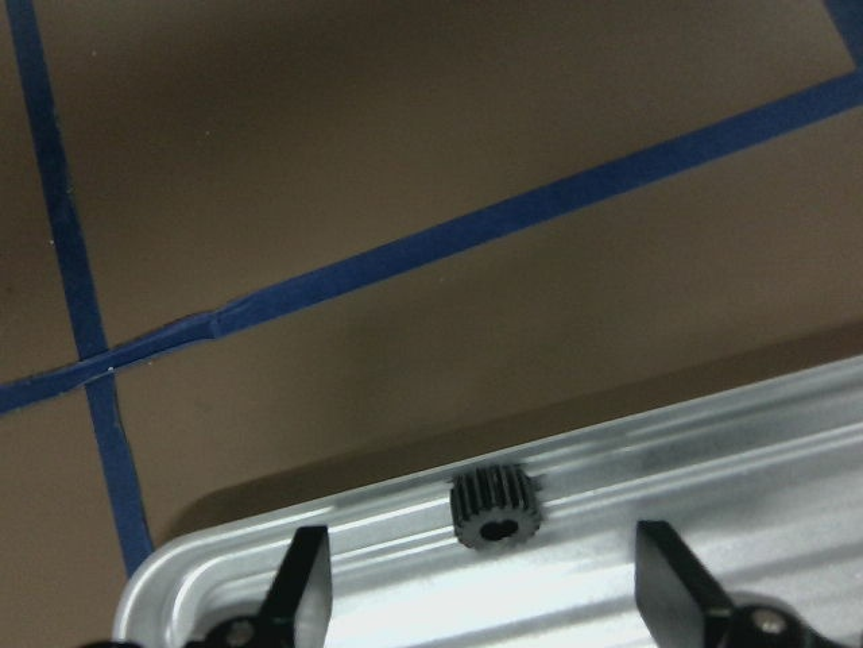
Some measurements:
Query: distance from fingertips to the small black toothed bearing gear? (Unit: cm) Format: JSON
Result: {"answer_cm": 1.9}
